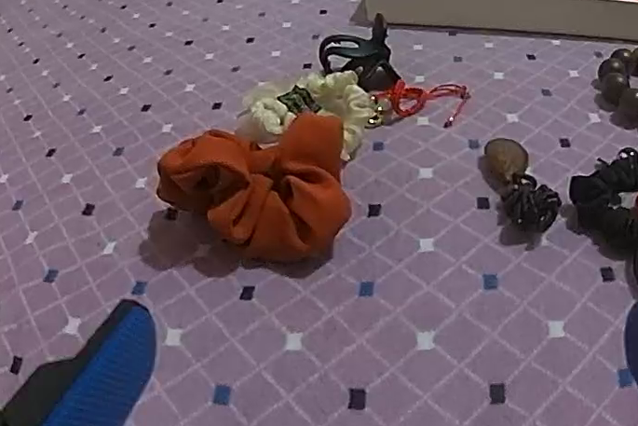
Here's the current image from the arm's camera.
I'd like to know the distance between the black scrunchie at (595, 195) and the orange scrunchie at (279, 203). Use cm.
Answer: 14.8 centimetres.
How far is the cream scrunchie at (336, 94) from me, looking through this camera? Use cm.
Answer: 33.3 centimetres.
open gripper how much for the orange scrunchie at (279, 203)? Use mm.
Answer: 55 millimetres.
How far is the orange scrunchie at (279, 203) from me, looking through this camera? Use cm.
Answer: 24.4 centimetres.
